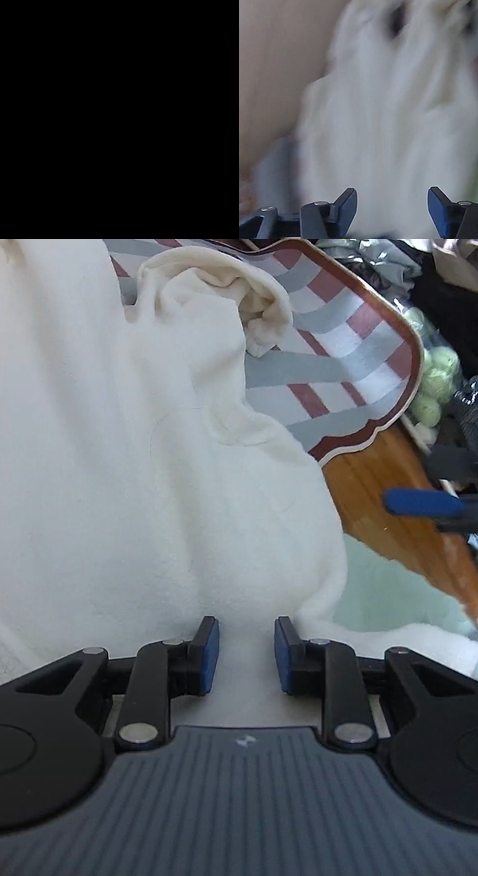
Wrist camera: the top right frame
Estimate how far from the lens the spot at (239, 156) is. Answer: 1.038 metres
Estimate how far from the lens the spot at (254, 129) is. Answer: 0.928 metres
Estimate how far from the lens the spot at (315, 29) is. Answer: 0.668 metres
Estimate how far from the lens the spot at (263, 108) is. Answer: 0.861 metres
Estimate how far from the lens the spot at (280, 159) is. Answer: 0.839 metres
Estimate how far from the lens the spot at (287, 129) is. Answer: 0.942 metres
